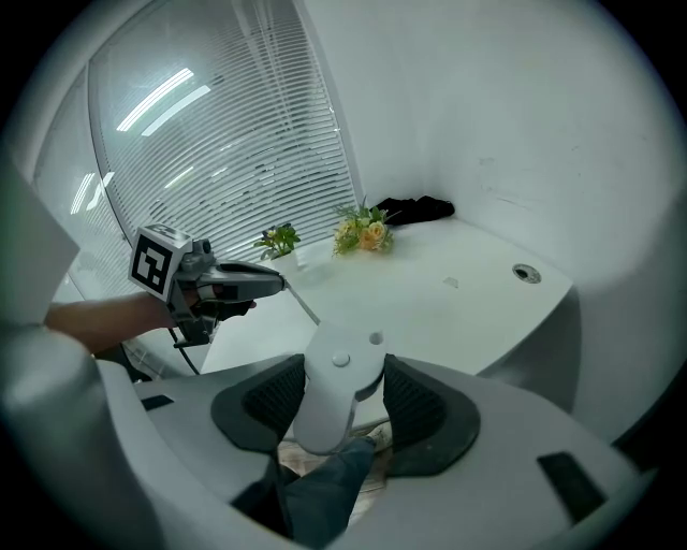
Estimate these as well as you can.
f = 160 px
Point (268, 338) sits 279mm from the camera.
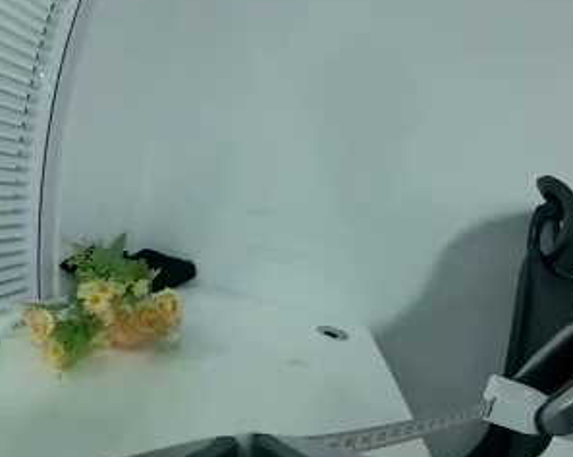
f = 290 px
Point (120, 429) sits 186mm from the camera.
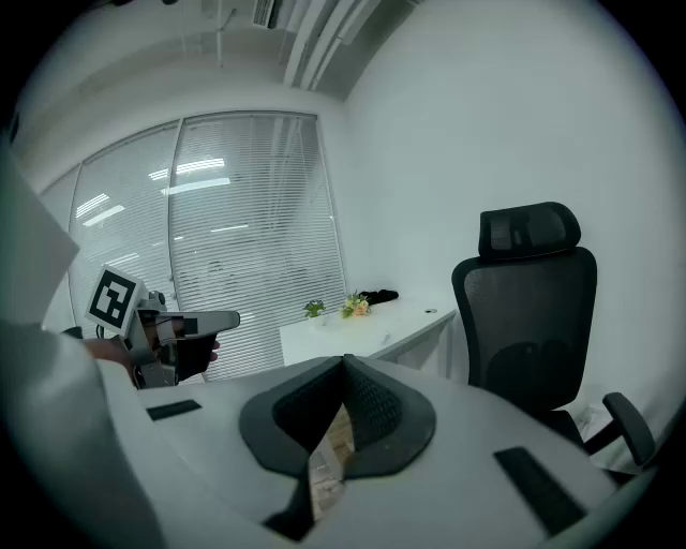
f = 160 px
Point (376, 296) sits 1137mm from the camera.
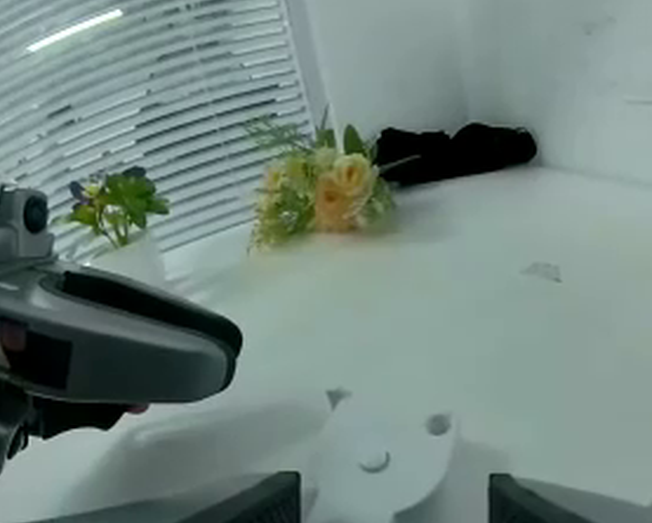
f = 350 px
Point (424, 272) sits 279mm from the camera.
